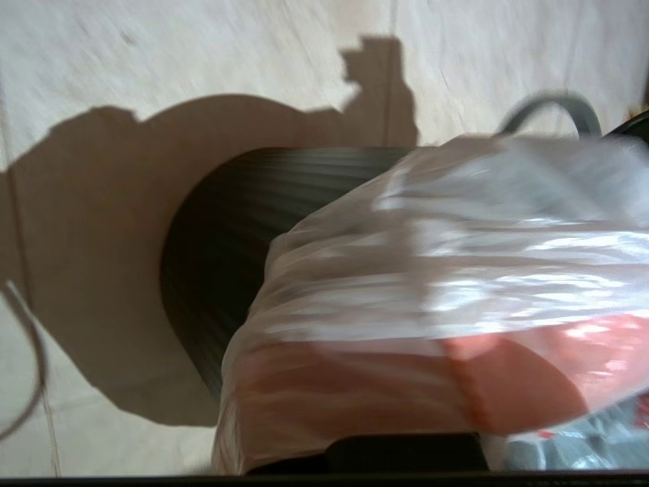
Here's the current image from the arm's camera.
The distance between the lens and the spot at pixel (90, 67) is 0.28 m.
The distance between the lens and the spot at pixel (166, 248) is 0.32 m.
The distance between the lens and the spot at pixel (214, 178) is 0.32 m.
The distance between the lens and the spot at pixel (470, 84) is 0.45 m.
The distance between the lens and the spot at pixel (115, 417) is 0.33 m.
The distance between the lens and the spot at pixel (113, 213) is 0.30 m.
